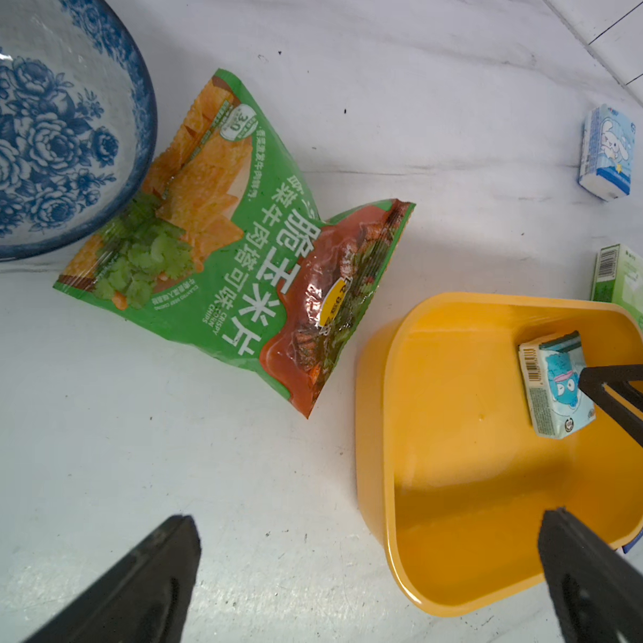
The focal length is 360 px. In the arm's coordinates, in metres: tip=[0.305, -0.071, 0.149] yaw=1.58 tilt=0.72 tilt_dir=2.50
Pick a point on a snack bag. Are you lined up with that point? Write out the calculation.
Snack bag: at (221, 264)
Where the gripper would land if it went straight down: (251, 433)
Offset right in the picture ≈ -0.025 m
Offset up in the picture ≈ 0.082 m
Picture right, in the arm's axes = (cos(yaw), sin(yaw)) = (cos(1.58), sin(1.58)) = (-0.009, 1.000)
Picture up, in the arm's axes = (-sin(yaw), cos(yaw)) = (-1.000, -0.009)
Move = offset right * picture right + offset up * picture up = -0.025 * (-0.009, 1.000) + 0.082 * (-1.000, -0.009) = (-0.082, -0.026) m
New position = tip + move = (0.305, -0.071) + (-0.082, -0.026) = (0.223, -0.097) m
Distance to move = sqrt((-0.082)^2 + (-0.026)^2) = 0.086 m
Lined up (within 0.02 m)? 0.086 >= 0.02, so no
